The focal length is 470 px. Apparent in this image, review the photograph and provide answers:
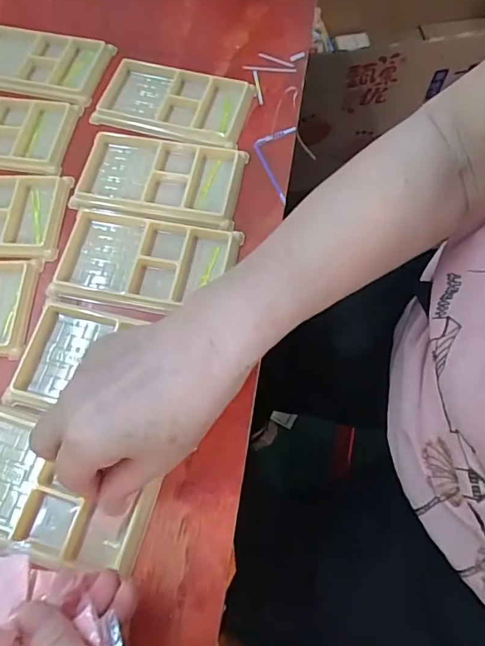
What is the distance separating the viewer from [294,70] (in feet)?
1.464

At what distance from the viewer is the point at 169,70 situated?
16.93 inches

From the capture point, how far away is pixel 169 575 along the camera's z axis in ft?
0.995

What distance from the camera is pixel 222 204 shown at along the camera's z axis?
15.27 inches

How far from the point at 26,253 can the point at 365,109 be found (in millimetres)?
547

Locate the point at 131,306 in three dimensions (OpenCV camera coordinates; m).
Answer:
(-0.084, -0.014, 0.358)

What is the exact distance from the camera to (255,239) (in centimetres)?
38.2

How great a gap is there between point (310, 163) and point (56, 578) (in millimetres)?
696

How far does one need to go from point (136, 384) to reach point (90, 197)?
0.683 feet

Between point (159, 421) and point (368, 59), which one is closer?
point (159, 421)

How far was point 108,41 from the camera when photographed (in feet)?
1.486

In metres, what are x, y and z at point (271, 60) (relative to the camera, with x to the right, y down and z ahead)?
(0.029, -0.260, 0.446)

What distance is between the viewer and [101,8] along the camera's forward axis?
18.84 inches

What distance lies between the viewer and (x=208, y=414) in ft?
0.810

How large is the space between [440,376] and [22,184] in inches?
14.06

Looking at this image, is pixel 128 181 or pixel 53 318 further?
pixel 128 181

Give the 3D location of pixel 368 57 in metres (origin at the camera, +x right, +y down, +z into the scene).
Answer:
(0.166, -0.351, 0.595)

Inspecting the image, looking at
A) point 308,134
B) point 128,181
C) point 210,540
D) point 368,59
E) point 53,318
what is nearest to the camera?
point 210,540

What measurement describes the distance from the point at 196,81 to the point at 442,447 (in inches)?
14.81

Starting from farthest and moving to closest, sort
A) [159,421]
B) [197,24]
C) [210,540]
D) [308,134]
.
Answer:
[308,134], [197,24], [210,540], [159,421]

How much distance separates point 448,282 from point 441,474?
0.136 meters

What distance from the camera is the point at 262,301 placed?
25.5 centimetres

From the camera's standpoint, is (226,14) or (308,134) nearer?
(226,14)
